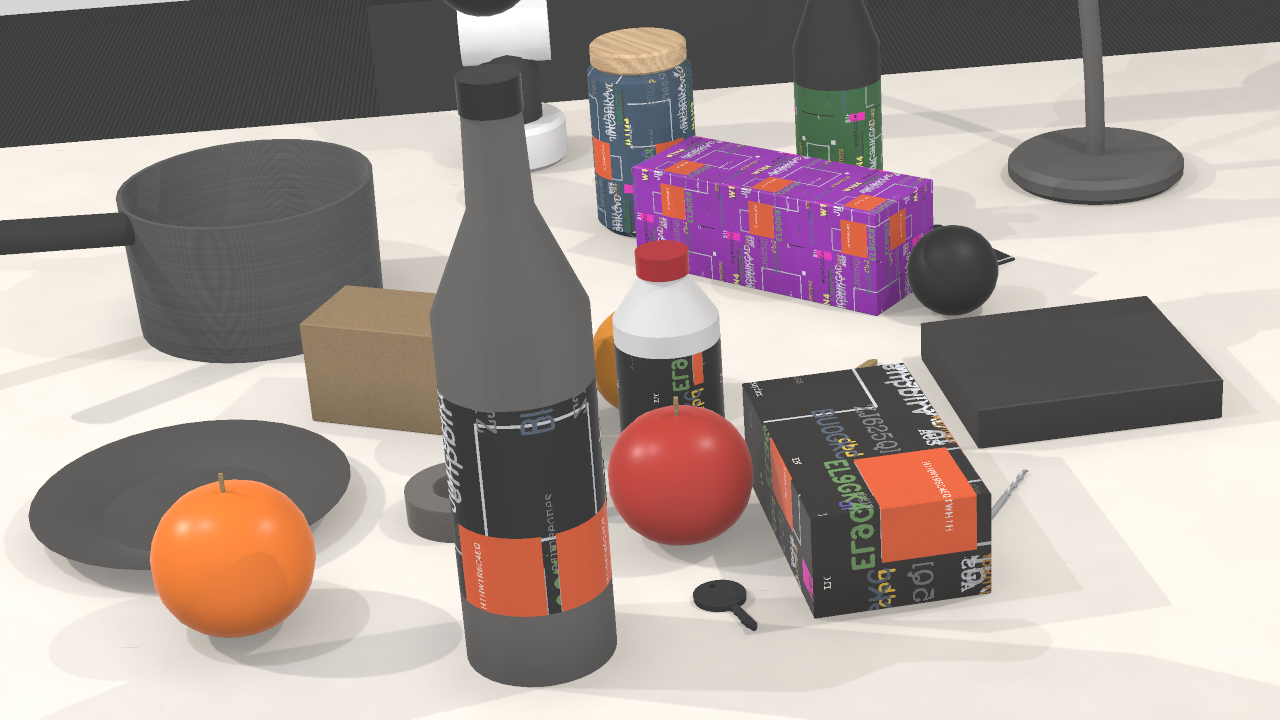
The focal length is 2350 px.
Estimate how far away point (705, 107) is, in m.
1.939
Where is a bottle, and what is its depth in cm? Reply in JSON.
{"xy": [666, 337], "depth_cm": 129.7}
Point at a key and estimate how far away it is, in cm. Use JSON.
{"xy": [724, 599], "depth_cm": 120.8}
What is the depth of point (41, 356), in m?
1.559
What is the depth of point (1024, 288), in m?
1.556
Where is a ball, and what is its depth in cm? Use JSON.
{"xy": [952, 270], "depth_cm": 148.7}
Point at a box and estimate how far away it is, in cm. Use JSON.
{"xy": [867, 490], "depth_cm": 118.8}
